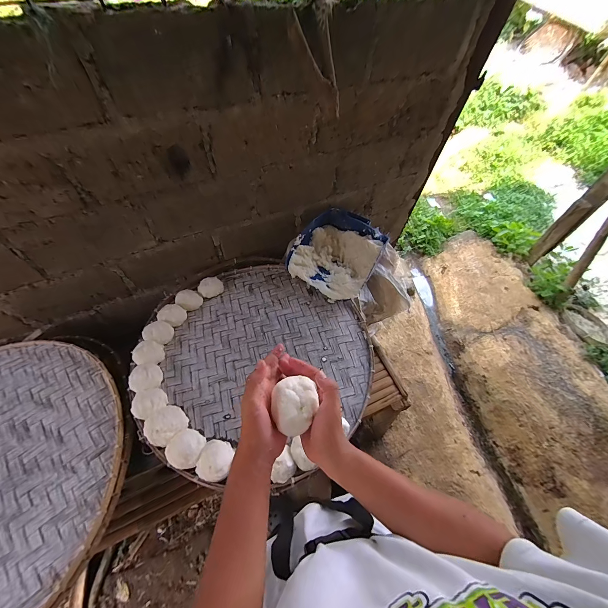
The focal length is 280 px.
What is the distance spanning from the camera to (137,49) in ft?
1.679

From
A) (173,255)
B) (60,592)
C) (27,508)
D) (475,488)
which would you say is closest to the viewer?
(60,592)

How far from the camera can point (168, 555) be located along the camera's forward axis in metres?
1.040

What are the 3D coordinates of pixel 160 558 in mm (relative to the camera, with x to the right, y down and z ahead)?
(-533, 948, 1028)

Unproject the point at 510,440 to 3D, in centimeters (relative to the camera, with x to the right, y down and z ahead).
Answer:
(100.8, 66.5, 134.7)

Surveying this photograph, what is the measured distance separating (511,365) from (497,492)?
621 mm

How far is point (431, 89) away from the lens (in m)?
0.840

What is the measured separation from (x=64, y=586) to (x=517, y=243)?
2.445 m

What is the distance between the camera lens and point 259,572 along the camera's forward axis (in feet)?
1.063

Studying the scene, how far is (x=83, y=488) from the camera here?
631 mm

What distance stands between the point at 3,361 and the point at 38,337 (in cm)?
9.8

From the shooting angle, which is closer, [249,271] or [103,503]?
[103,503]

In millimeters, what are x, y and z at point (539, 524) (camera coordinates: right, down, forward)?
(1014, 948, 1188)

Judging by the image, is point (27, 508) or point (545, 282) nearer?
point (27, 508)

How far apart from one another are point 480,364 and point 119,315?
1765mm

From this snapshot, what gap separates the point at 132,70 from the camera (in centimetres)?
53.0

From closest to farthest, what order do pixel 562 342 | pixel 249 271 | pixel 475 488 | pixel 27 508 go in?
pixel 27 508
pixel 249 271
pixel 475 488
pixel 562 342

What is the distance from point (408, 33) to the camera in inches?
27.18

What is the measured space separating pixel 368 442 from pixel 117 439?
102.8 centimetres

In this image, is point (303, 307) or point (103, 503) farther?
point (303, 307)

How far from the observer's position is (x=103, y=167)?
2.080 feet

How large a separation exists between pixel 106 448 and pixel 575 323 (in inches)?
91.64

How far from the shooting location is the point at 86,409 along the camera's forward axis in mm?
725
